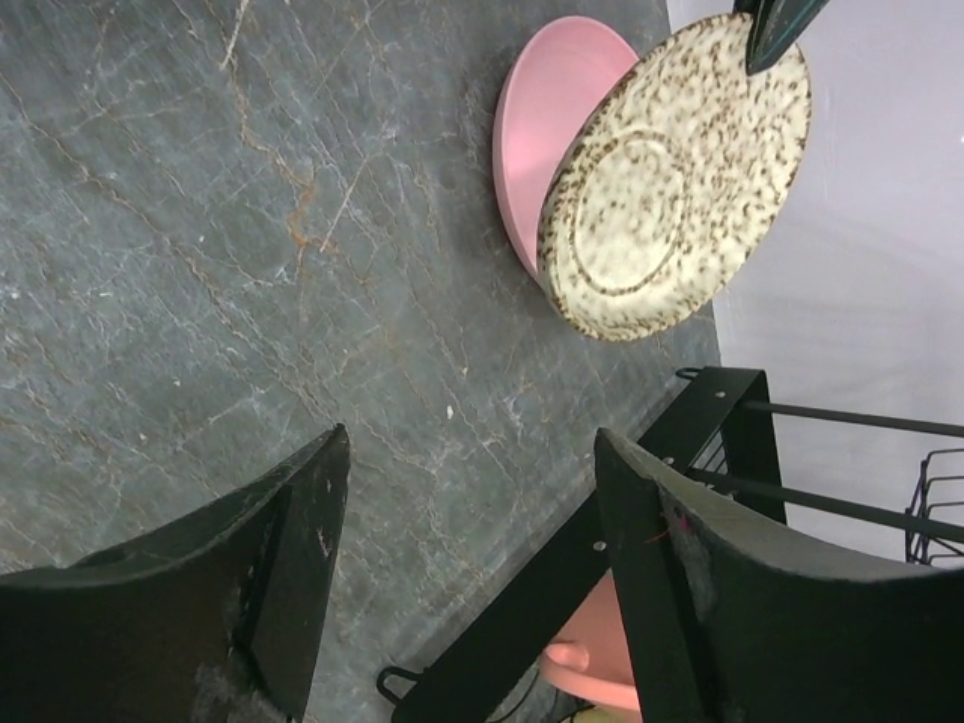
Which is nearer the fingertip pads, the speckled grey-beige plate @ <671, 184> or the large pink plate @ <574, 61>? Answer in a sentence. Of the speckled grey-beige plate @ <671, 184> and the large pink plate @ <574, 61>, the one closer to the gripper's fingertips is the speckled grey-beige plate.
